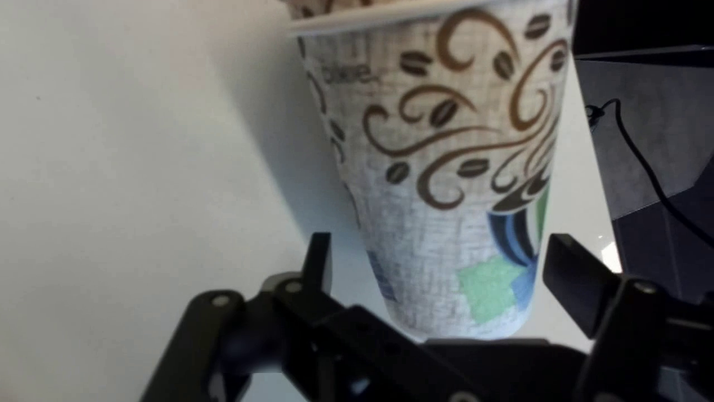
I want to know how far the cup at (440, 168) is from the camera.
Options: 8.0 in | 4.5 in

4.5 in

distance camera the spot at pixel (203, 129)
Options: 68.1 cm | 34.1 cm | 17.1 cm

17.1 cm

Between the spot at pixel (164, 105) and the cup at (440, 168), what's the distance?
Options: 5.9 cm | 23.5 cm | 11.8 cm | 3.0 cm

11.8 cm

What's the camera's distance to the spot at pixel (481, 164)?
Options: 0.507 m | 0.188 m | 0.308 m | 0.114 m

0.114 m

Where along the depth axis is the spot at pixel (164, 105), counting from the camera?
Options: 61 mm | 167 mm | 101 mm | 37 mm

167 mm

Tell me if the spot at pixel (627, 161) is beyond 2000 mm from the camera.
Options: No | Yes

No

